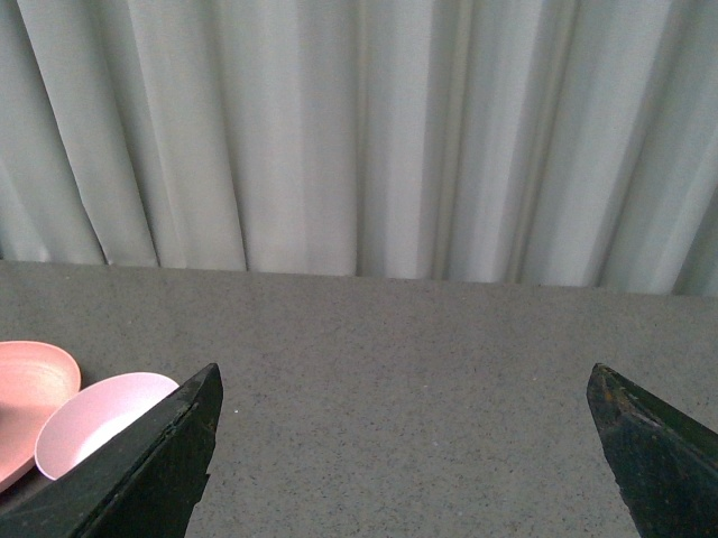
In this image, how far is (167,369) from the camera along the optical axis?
51.4cm

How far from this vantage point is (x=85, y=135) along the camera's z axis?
0.577 m

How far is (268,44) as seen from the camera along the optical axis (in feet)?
1.735

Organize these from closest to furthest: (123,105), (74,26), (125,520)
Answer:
(125,520)
(74,26)
(123,105)

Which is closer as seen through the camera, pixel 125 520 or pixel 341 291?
pixel 125 520

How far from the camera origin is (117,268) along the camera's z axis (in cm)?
70.2

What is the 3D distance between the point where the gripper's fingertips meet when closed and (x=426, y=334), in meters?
0.476

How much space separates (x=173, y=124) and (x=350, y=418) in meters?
0.423

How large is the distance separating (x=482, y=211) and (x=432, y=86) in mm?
194

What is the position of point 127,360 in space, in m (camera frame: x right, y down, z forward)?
(-0.276, 0.102, 0.527)

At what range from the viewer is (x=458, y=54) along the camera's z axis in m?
0.562

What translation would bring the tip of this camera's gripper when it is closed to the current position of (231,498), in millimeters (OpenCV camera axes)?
(-117, 169, 279)

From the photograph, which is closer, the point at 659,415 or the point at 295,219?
the point at 659,415

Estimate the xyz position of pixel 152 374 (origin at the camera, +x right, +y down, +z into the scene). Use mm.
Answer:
(-204, 98, 435)

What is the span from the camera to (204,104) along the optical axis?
1.839ft

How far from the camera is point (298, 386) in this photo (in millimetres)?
489

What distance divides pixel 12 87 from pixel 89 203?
16.2cm

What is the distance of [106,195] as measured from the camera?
0.629 metres

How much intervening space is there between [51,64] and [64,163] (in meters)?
0.139

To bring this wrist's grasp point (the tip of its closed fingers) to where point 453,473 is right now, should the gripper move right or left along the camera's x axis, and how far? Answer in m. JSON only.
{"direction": "right", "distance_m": 0.076}

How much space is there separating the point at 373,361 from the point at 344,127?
30.4 centimetres

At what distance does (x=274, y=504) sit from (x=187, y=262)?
434 mm

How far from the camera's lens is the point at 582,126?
58.9 cm

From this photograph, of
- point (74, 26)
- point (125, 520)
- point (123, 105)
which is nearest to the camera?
point (125, 520)

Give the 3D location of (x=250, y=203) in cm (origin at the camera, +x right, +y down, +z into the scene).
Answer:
(-15.9, -10.4, 65.2)

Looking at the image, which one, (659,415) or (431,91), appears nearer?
(659,415)

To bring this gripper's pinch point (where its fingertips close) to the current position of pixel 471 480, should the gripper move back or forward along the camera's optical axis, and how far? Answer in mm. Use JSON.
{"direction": "forward", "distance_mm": 292}
